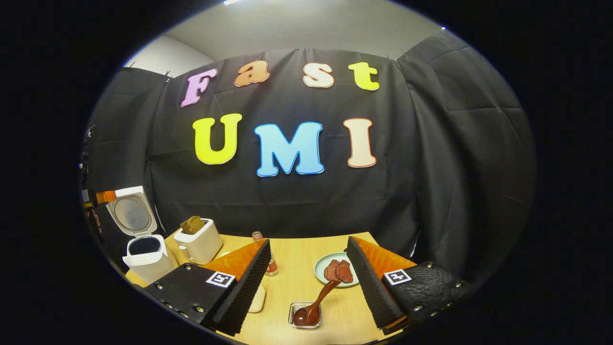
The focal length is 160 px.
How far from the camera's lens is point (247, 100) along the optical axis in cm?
72.4

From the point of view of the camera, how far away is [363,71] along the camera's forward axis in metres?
0.764

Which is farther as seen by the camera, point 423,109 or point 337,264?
point 423,109

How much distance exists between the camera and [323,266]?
471mm

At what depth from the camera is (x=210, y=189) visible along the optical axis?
749mm

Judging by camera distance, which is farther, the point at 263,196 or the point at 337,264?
the point at 263,196

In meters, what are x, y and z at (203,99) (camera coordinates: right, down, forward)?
(-0.648, -0.530, 0.682)

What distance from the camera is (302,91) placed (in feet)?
2.463

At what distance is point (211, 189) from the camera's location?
749 millimetres

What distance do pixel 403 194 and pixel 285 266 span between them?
29.97 inches

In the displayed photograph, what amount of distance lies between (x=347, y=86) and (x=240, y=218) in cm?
107.7

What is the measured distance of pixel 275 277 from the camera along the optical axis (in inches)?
16.73

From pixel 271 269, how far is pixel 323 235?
1.436ft

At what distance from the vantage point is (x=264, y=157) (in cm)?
76.3

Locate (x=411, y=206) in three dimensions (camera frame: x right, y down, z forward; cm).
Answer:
(63.3, 21.6, 77.4)

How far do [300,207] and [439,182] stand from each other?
0.781 meters

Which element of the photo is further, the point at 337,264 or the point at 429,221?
the point at 429,221
